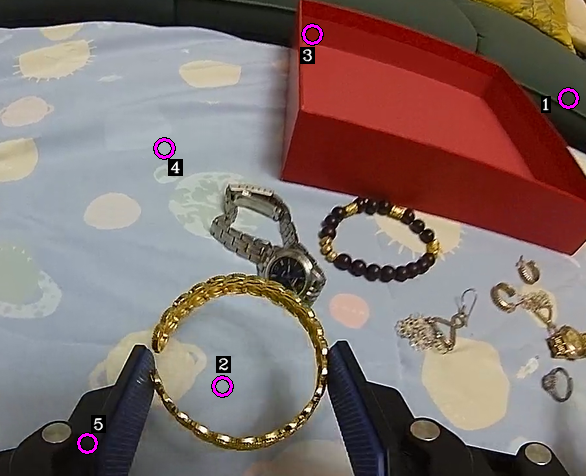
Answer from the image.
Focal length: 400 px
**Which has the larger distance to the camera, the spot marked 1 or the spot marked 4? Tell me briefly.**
The spot marked 1 is more distant.

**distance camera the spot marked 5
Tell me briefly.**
Approximately 7 centimetres.

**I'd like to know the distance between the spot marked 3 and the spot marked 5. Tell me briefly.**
41 centimetres

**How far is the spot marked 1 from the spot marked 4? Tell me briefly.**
It comes to 110 centimetres.

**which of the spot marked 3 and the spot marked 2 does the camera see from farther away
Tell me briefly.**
The spot marked 3, I'd say.

